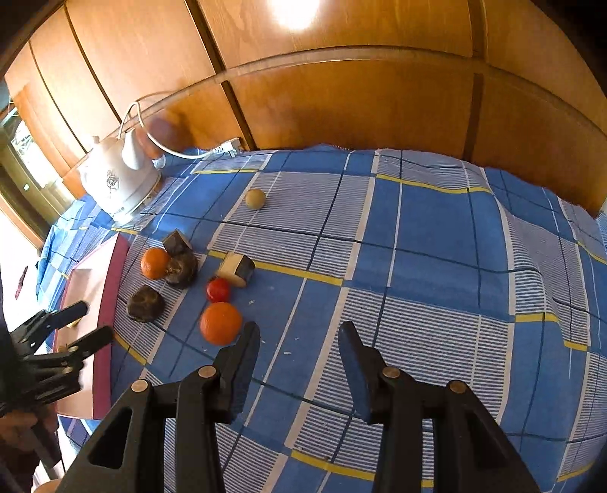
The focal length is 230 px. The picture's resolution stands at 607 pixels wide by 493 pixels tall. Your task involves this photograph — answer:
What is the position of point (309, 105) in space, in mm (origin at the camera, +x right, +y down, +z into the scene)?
(16, -248, 301)

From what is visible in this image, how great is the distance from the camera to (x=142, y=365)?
20.3 centimetres

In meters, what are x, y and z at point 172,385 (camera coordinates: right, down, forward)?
(-0.048, 0.046, 0.071)

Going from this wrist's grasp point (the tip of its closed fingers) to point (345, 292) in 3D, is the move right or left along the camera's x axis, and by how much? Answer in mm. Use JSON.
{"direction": "right", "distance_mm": 41}

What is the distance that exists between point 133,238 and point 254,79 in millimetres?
334

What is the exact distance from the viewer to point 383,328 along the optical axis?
0.182 m

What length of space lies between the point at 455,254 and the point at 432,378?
0.404 ft

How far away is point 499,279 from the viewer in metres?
0.168

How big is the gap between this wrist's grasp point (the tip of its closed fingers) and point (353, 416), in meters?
0.091

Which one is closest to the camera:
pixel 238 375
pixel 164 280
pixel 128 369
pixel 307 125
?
pixel 238 375

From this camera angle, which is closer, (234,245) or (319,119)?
(234,245)

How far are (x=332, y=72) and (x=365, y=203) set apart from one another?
200 millimetres

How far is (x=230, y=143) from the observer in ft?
1.243

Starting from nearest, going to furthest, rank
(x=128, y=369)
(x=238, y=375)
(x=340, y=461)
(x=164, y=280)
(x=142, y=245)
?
(x=238, y=375)
(x=340, y=461)
(x=128, y=369)
(x=164, y=280)
(x=142, y=245)

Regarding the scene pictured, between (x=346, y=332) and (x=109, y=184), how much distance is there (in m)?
0.468

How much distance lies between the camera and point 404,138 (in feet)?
0.961

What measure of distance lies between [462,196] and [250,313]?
282 mm

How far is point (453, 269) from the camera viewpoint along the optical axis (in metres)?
0.190

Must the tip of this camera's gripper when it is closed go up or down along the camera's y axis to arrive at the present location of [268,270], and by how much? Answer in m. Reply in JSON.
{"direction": "up", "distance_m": 0.031}

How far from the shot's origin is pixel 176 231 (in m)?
0.257

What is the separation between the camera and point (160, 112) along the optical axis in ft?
1.200

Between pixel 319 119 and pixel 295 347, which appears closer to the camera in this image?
pixel 295 347

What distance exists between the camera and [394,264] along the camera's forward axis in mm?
209

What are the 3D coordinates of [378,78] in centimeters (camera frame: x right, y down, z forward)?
(10.9, -25.4, 22.8)

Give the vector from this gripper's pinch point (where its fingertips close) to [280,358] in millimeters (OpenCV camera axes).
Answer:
(-17, 43, 58)

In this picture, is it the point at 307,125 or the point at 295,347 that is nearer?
the point at 295,347

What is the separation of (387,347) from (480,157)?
0.328 metres
